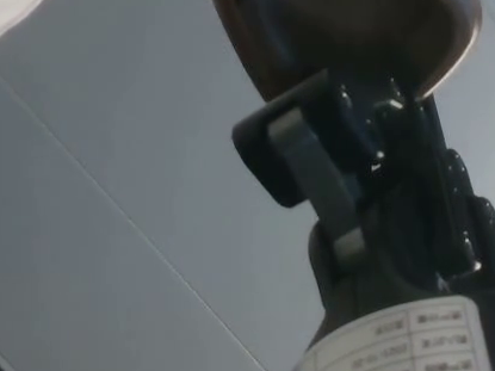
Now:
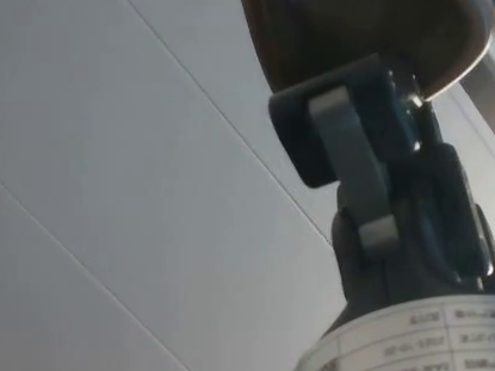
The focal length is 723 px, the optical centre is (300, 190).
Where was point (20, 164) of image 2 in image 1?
[135, 186]
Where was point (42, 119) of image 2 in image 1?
[156, 144]
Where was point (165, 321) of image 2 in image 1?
[266, 346]
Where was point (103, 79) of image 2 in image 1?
[213, 106]
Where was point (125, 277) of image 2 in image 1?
[229, 299]
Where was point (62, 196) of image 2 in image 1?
[172, 218]
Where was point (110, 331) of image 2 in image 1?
[214, 352]
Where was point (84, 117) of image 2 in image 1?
[194, 142]
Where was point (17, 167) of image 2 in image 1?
[132, 189]
